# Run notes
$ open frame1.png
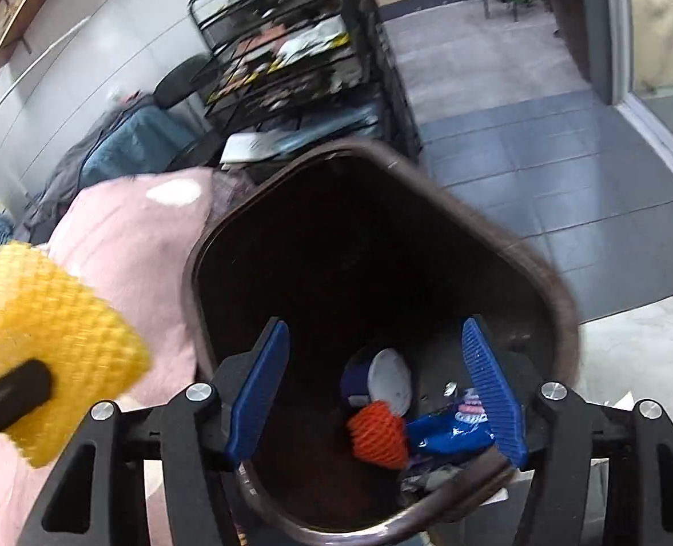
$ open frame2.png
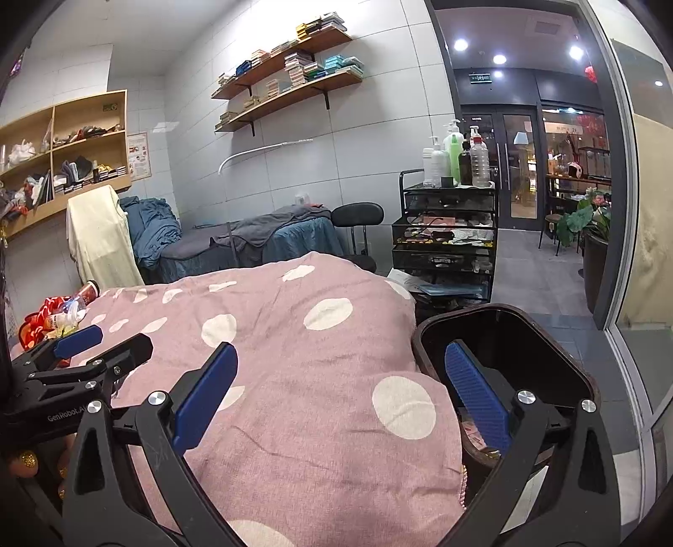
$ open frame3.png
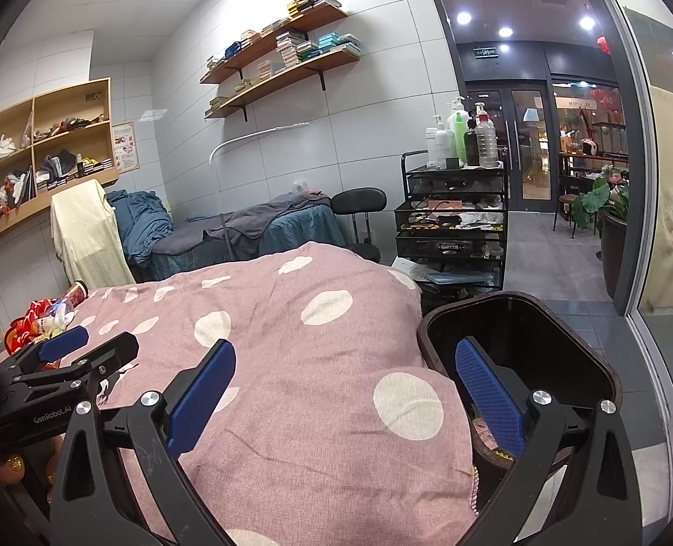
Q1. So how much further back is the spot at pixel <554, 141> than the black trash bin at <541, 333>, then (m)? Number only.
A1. 2.43

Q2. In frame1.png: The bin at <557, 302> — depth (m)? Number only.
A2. 0.15

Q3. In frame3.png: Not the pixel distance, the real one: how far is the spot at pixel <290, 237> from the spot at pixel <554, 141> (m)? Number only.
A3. 4.16

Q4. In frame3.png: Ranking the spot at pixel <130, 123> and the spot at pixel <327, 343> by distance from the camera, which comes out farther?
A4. spot at pixel <130, 123>

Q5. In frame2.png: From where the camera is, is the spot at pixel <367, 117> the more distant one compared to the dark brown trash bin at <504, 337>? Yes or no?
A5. yes

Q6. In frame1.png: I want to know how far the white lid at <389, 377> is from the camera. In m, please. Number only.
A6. 0.43

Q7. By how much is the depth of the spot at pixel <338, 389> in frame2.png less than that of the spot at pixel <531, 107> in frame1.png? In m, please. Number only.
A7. 1.05

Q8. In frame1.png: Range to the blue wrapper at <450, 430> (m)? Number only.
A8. 0.34

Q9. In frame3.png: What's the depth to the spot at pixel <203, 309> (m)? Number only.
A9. 0.45

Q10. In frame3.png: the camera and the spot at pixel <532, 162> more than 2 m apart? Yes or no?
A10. yes

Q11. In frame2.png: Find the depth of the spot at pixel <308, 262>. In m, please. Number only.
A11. 0.55

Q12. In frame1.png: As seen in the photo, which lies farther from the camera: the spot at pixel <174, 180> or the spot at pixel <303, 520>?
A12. spot at pixel <174, 180>

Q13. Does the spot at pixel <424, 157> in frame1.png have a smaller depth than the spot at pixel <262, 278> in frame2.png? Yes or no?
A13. no

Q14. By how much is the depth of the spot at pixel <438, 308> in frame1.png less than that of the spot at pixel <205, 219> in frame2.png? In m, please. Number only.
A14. 1.99

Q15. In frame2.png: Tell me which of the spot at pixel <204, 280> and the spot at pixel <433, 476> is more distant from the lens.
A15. spot at pixel <204, 280>

